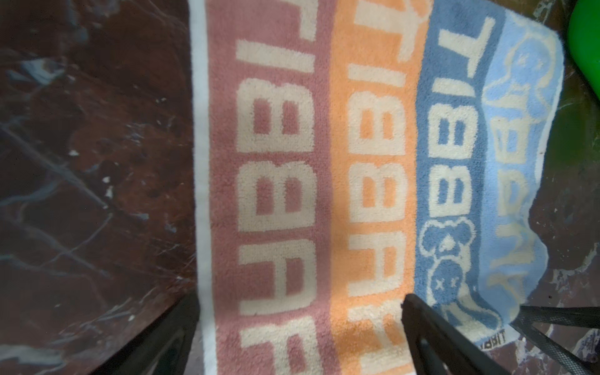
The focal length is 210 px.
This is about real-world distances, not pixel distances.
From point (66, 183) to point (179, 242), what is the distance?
52 millimetres

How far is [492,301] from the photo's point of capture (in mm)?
156

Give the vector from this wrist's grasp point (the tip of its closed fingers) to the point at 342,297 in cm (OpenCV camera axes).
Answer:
(2.7, 1.2, 3.3)

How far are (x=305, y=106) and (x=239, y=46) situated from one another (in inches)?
1.65

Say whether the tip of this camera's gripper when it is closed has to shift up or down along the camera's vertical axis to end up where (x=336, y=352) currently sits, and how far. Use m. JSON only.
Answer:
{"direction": "down", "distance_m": 0.038}

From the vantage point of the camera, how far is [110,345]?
98 millimetres

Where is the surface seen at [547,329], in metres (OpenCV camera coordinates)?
(0.200, 0.108, 0.169)

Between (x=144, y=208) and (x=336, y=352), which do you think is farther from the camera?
(x=336, y=352)

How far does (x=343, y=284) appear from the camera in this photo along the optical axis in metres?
0.126

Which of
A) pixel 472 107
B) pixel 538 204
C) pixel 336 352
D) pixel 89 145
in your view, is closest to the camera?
pixel 89 145

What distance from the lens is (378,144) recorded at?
127 mm

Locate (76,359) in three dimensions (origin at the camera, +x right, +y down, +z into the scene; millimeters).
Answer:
(-100, 73, 95)

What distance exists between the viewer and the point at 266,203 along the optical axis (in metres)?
0.112

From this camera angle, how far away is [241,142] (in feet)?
0.352

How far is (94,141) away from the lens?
0.094 m

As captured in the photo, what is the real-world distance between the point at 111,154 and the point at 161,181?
0.023 metres

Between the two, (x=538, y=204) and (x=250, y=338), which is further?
(x=538, y=204)

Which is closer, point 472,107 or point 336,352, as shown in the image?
point 336,352

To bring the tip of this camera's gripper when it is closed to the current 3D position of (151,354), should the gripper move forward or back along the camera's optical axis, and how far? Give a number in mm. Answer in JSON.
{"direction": "back", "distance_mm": 26}

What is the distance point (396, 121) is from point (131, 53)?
141mm

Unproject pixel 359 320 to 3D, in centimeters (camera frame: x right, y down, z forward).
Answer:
(3.7, 7.7, 13.0)

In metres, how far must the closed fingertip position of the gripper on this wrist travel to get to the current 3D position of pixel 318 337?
0.042

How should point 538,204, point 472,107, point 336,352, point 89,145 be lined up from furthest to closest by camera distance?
1. point 538,204
2. point 472,107
3. point 336,352
4. point 89,145

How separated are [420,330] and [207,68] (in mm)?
139

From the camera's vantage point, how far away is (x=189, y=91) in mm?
104

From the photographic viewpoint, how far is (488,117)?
0.485 feet

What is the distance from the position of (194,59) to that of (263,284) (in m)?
0.111
